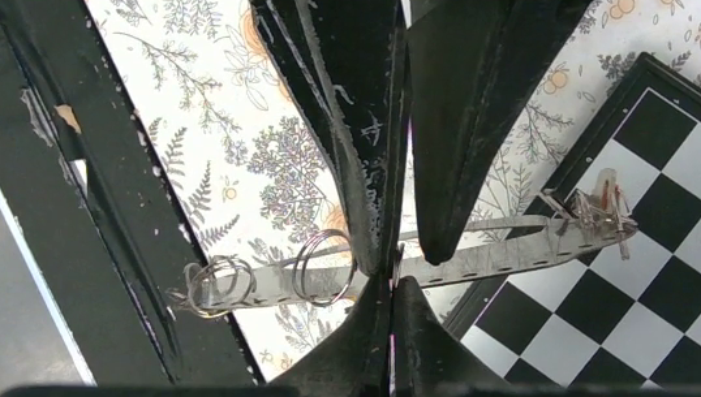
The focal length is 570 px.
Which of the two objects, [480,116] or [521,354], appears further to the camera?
[521,354]

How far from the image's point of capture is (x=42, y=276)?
436mm

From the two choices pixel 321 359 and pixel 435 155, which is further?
pixel 435 155

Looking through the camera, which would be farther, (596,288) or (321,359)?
(596,288)

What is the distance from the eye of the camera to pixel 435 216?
0.465 feet

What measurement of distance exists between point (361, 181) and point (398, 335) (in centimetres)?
3.8

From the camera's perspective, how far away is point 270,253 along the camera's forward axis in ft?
1.311

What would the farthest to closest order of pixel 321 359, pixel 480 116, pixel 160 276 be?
pixel 160 276
pixel 480 116
pixel 321 359

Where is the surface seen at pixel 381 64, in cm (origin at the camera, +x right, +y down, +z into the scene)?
(0.6, -2.4, 10.4)

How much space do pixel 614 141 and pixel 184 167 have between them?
28.6cm

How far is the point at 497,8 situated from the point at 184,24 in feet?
1.110

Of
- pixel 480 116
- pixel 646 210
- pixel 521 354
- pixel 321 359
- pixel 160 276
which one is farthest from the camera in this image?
pixel 160 276

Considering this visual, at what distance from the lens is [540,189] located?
1.168 feet

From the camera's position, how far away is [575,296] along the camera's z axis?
33.7cm

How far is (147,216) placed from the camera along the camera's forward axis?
0.417 metres

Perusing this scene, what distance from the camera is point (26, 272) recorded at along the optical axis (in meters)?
0.439

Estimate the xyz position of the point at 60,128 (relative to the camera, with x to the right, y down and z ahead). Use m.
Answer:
(-0.208, -0.051, 0.425)

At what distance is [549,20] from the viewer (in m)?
0.103

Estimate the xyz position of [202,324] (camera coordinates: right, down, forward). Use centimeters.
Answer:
(-10.6, 9.1, 41.3)

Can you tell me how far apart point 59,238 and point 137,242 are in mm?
61

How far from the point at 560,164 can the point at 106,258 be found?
12.76 inches

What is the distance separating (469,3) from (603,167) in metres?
0.251

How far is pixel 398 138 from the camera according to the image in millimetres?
121
